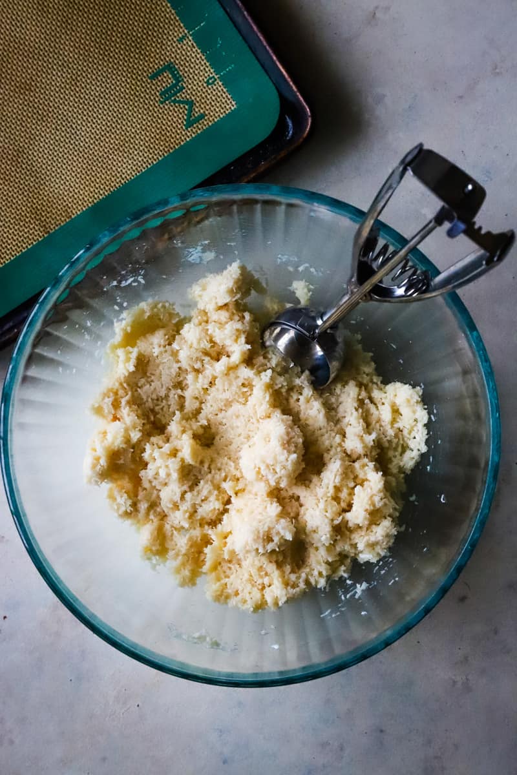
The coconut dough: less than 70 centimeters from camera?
Yes.
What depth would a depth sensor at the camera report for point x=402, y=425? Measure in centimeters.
47.4 centimeters.
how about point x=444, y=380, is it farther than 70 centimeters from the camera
No.
